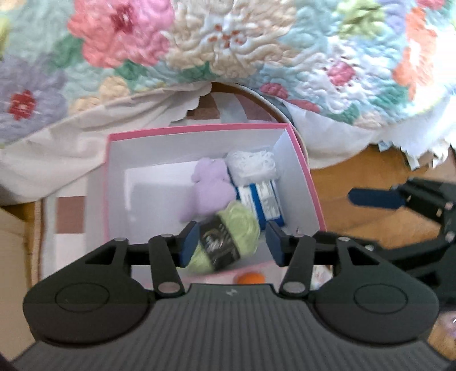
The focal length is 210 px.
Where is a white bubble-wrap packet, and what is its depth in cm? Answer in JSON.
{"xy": [251, 165], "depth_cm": 35.7}
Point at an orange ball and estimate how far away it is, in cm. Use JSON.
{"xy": [251, 278], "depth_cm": 29.1}
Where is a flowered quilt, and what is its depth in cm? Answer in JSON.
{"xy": [228, 43], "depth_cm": 20.8}
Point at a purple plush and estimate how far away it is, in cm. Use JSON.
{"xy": [211, 188], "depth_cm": 33.3}
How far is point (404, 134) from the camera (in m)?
0.431
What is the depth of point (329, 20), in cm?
16.4
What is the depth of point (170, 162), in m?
0.367
